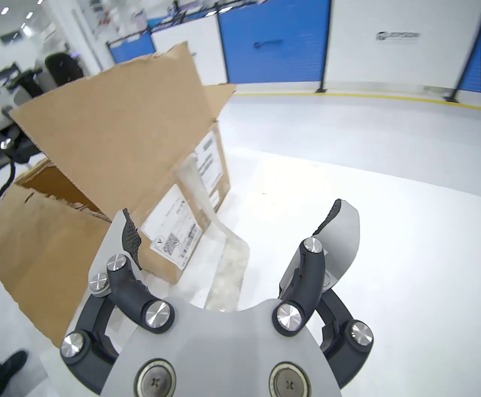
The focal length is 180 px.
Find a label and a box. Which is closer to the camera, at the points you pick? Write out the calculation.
Label: at (173, 229), depth ≈ 26.9 cm
Box: at (119, 131), depth ≈ 18.1 cm
Comparison: 18.1 < 26.9
Answer: box
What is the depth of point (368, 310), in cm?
22.1
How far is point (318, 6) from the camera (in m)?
1.78
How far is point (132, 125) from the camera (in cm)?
19.0
